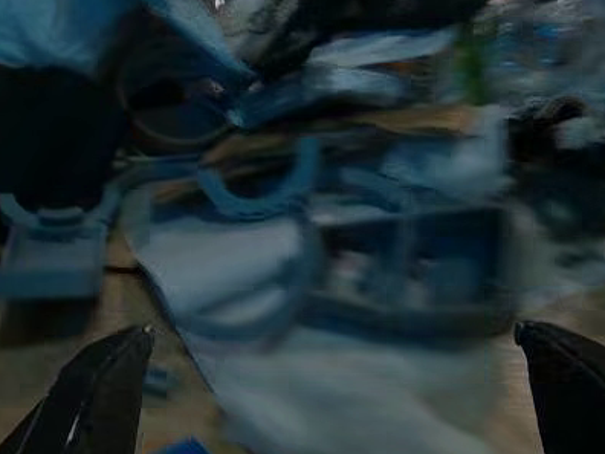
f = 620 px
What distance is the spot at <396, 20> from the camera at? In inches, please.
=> 13.7 inches
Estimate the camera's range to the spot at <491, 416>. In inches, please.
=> 7.9 inches
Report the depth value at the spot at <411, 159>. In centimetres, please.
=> 29.7 centimetres
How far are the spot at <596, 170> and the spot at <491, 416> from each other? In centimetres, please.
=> 13.9 centimetres
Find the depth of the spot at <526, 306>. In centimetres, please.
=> 24.4 centimetres
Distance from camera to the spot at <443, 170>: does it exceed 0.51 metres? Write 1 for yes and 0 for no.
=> 0
